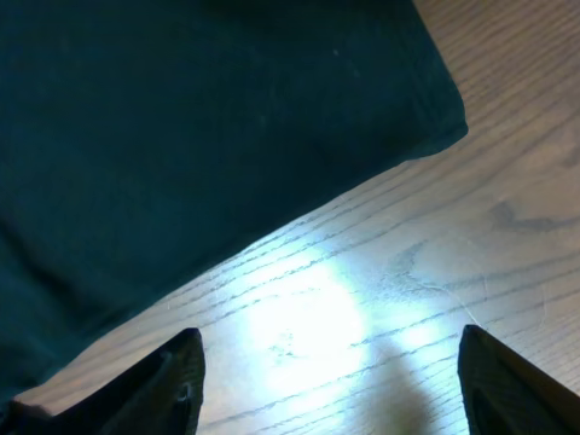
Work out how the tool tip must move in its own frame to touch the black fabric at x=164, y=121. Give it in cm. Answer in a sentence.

In the tool frame, the black fabric at x=164, y=121 is offset from the fingertips by 9.3 cm left, 2.8 cm up and 15.0 cm forward.

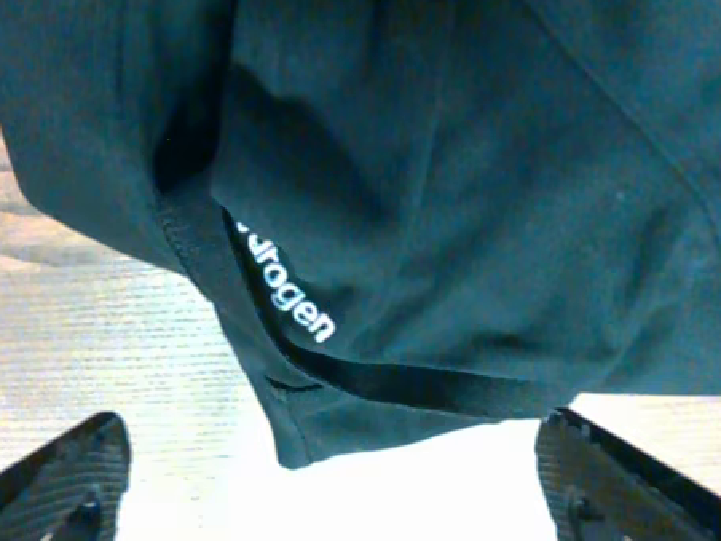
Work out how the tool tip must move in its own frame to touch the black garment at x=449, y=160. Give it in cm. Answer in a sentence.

In the tool frame, the black garment at x=449, y=160 is offset from the fingertips by 3.5 cm right, 2.9 cm up and 8.2 cm forward.

